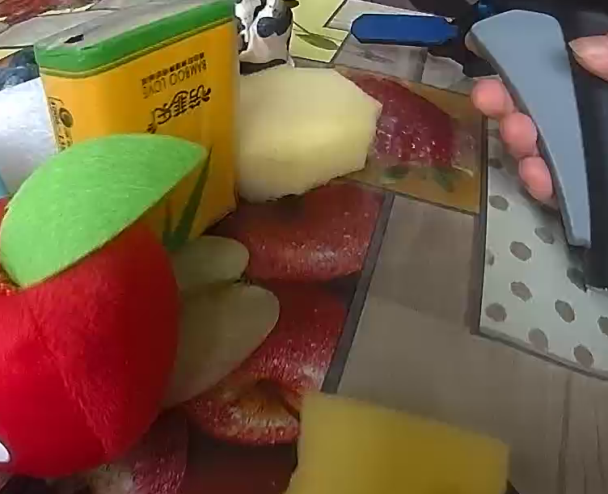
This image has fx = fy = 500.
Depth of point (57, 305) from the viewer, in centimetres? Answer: 7.8 centimetres
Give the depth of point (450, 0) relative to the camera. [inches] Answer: 21.2 inches
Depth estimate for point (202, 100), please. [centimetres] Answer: 12.7 centimetres
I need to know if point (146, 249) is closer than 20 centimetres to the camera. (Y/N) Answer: Y
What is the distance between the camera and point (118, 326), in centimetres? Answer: 8.4 centimetres
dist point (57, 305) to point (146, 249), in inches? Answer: 0.9 inches
